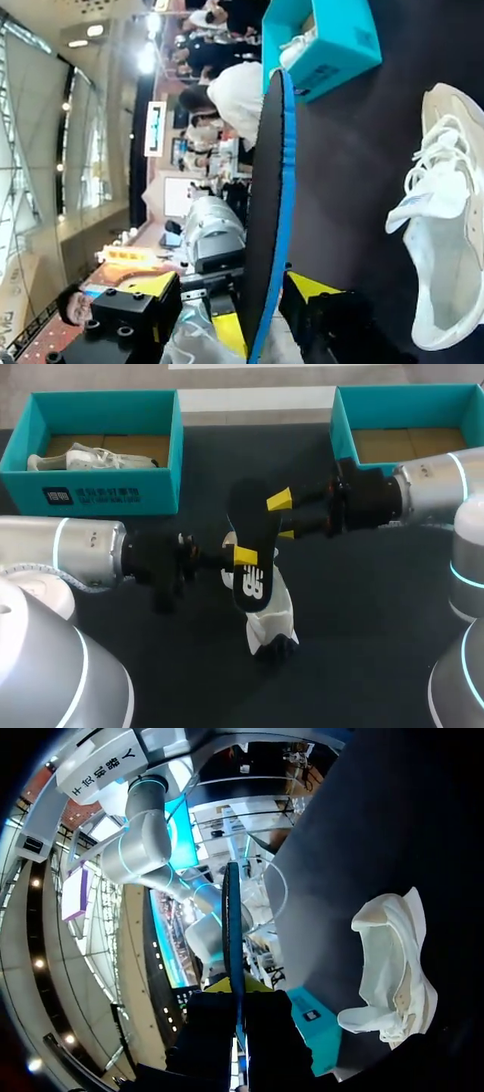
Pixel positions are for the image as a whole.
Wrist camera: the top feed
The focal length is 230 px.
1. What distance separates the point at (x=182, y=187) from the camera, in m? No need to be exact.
5.69 m, roughly.
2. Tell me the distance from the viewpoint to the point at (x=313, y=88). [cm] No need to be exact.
Around 54 cm.
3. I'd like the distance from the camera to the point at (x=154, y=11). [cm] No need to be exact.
It's roughly 429 cm from the lens.
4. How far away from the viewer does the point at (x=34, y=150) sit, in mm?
Somewhere near 3509 mm.
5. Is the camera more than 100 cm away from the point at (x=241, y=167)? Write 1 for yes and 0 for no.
1
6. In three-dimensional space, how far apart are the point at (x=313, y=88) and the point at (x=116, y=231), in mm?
Roughly 6927 mm.
